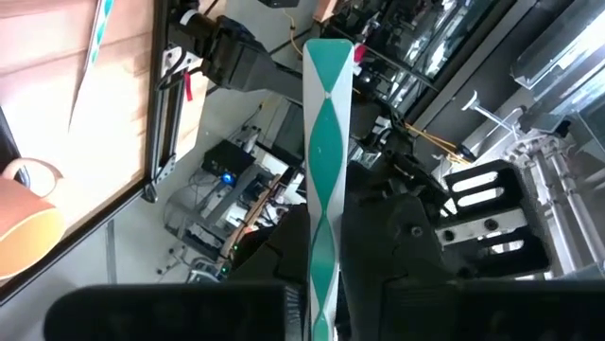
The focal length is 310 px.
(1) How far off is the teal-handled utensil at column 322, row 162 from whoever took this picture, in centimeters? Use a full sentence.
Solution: In this image, the depth of the teal-handled utensil at column 322, row 162 is roughly 8.6 centimeters.
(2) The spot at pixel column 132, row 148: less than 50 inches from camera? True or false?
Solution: true
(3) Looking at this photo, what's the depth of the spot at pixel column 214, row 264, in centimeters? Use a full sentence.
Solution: The distance from the camera to the spot at pixel column 214, row 264 is 355.7 centimeters.
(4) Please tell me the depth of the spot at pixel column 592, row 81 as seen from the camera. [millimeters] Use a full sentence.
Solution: Measured from the camera, the spot at pixel column 592, row 81 is 2922 millimeters away.
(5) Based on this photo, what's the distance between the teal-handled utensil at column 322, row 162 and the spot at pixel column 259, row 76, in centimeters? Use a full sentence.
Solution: The spot at pixel column 259, row 76 lies at a distance from the teal-handled utensil at column 322, row 162 of about 37.8 centimeters.
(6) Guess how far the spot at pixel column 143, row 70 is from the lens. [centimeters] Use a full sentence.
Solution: In this image, the depth of the spot at pixel column 143, row 70 is roughly 47.6 centimeters.
